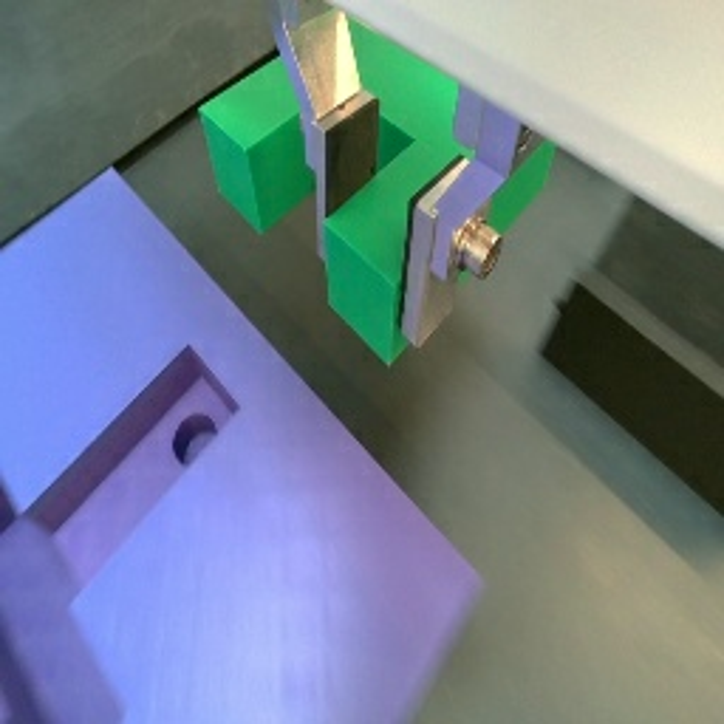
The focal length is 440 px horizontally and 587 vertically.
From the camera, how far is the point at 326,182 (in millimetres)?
142

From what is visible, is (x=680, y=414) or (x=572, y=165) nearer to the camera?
(x=680, y=414)

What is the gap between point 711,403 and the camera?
0.188m

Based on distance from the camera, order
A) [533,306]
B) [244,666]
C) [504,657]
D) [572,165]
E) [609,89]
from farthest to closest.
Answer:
[572,165] > [533,306] > [504,657] > [244,666] > [609,89]

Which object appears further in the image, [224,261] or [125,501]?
[224,261]

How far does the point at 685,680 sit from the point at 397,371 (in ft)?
0.531

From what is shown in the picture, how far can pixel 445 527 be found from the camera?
210 mm

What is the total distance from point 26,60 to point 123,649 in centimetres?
27.6

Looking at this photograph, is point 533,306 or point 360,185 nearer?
point 360,185

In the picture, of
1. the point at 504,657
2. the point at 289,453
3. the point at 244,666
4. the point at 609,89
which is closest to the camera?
the point at 609,89

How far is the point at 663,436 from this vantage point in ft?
0.706

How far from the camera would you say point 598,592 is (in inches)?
7.80

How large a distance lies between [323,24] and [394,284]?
0.059 meters

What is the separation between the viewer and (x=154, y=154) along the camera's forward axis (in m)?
0.316

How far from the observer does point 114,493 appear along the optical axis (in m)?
0.181

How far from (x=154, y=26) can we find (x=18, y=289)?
0.187m

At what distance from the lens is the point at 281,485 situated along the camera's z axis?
162mm

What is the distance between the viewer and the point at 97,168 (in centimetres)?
29.5

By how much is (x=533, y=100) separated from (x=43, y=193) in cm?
31.5

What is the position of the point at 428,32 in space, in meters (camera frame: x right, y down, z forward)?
(0.013, -0.042, 0.074)

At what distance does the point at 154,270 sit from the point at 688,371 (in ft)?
0.782

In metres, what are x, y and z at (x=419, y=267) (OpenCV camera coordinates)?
(0.018, -0.020, 0.121)

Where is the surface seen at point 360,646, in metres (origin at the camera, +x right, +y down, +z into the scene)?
(0.002, 0.067, 0.141)
